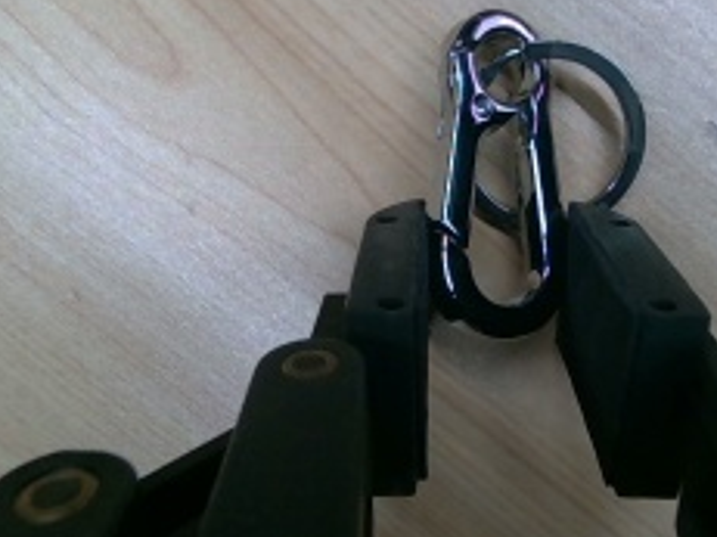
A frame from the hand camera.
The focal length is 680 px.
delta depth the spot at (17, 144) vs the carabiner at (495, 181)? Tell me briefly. Roughly 0.9 in farther from the camera.
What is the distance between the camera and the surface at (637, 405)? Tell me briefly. The surface at (637, 405) sits about 2.7 in away.
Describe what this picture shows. A gripper's two dark jaws are on either side of a shiny metal carabiner with a key ring, on a light wooden surface.
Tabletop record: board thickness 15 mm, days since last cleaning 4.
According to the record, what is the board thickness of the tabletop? 15 mm
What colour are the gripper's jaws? The gripper's jaws are black.
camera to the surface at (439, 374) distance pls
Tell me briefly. That's 4.5 in.
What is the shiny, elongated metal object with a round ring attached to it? A carabiner clip
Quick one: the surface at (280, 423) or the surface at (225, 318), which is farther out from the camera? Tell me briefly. The farther one is the surface at (225, 318).
